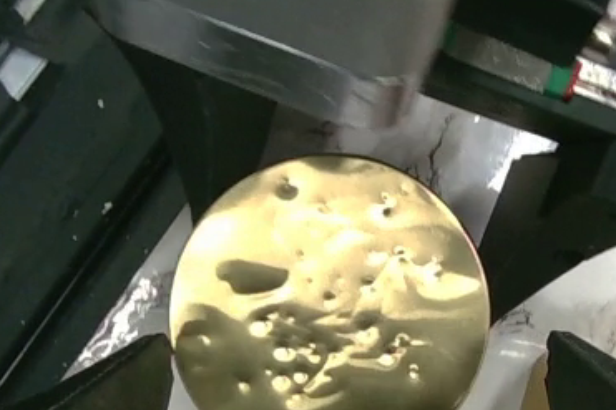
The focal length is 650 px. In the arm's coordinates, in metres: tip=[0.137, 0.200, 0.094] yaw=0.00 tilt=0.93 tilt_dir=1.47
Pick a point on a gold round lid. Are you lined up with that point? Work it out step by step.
Gold round lid: at (331, 311)
Spot straight below the gripper: (349, 345)
Offset right in the image ≈ -0.005 m
Offset up in the image ≈ 0.009 m
Image right, in the arm's axes = (cos(yaw), sin(yaw)) = (cos(0.00), sin(0.00)) = (1.000, 0.000)
Image up, in the arm's axes = (-sin(yaw), cos(yaw)) = (0.000, 1.000)
Move = offset right · image right + offset up · image up = -0.005 · (1.000, 0.000) + 0.009 · (0.000, 1.000) = (-0.005, 0.009) m
New position = tip + move = (0.137, 0.200) + (-0.005, 0.009) = (0.132, 0.209) m
Length of the move = √((-0.005)² + 0.009²) = 0.010 m
Lined up (within 0.02 m)? 0.010 < 0.02, so yes
